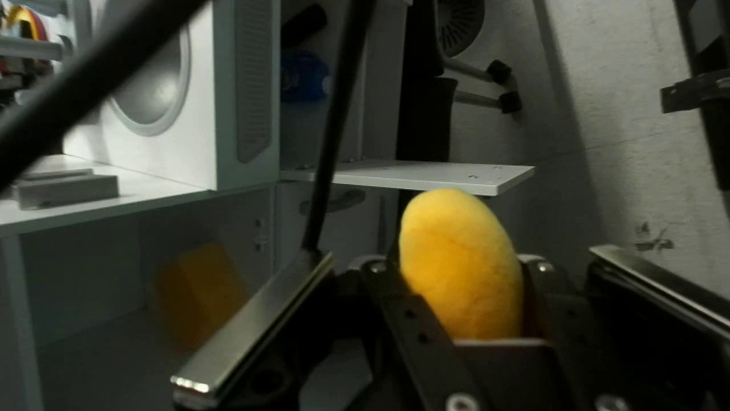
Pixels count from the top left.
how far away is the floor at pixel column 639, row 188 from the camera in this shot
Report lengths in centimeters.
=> 100 cm.
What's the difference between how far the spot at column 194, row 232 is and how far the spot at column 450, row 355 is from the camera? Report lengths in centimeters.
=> 47 cm.
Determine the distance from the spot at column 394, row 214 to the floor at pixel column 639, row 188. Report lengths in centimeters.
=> 69 cm.
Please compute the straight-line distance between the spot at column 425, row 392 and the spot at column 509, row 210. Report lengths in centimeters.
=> 118 cm.
